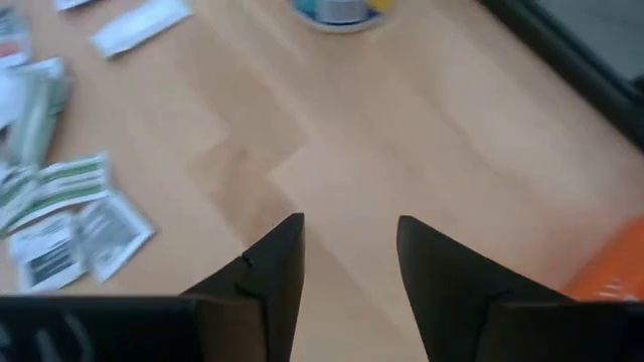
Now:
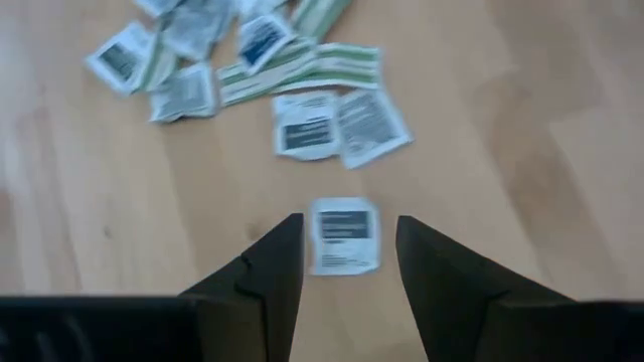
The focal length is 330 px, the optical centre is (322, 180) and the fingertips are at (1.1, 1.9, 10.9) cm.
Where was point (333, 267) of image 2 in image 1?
out of view
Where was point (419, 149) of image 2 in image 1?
[164, 237]
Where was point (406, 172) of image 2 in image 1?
[157, 263]
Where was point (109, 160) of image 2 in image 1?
out of view
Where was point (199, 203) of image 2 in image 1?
out of view
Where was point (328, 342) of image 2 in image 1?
out of view
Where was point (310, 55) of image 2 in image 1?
[32, 185]
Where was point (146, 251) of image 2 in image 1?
out of view
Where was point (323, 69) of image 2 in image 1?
[49, 195]
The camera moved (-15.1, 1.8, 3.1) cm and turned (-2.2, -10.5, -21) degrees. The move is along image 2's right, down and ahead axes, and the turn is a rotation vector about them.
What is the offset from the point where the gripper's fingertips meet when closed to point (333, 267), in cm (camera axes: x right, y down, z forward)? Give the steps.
Same point in image 1: out of view, so can't triangulate
Estimated depth ≈ 23.4 cm
Right of the camera = (x − centre x) × depth / focal length = (333 − 322) × 23.4 / 330 = 0.8 cm
Down from the camera = (y − centre y) × depth / focal length = (267 − 180) × 23.4 / 330 = 6.2 cm
Offset = (right, down, depth) − fingertips = (0.8, 6.2, 23.4) − (1.1, 1.9, 10.9) = (-0.3, 4.3, 12.5) cm
Between the fingers? no
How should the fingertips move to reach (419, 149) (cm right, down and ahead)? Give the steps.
Same point in image 1: (164, 237)
Lens distortion: small
Corrected for the turn = (164, 237) rotated by (2.2, 10.5, 21) degrees = (225, 175)
Shift in x = 225 − 419 = -194 px
Pixels from centre = 225 − 322 = -97 px
Depth = (focal length × move right − pixels from centre × move ahead) / shift = (330 × (-15.1) − (-97) × 3.1) / (-194) = (-4983 − (-300.7)) / (-194) = -4682.3 / (-194) = 24.1 cm
Right of the camera = (x − centre x) × depth / focal length = (419 − 322) × 24.1 / 330 = 7.1 cm
Down from the camera = (y − centre y) × depth / focal length = (149 − 180) × 24.1 / 330 = -2.3 cm
Offset = (right, down, depth) − fingertips = (7.1, -2.3, 24.1) − (1.1, 1.9, 10.9) = (6.0, -4.2, 13.2) cm
Between the fingers? no
